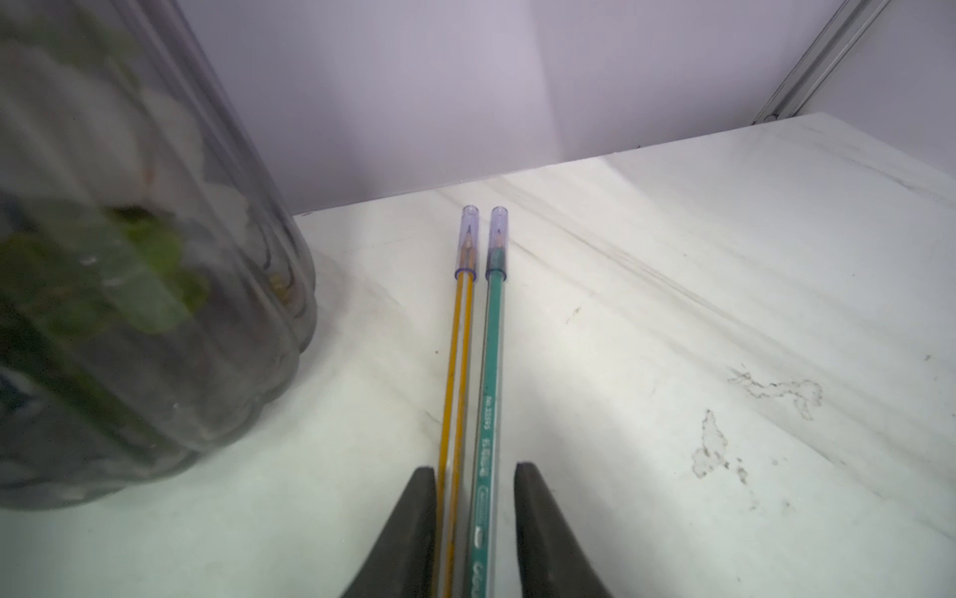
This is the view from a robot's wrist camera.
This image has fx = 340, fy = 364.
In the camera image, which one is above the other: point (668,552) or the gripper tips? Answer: the gripper tips
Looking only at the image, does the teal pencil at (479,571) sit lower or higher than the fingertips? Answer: lower
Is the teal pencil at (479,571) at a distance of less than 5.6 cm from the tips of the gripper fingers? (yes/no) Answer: yes
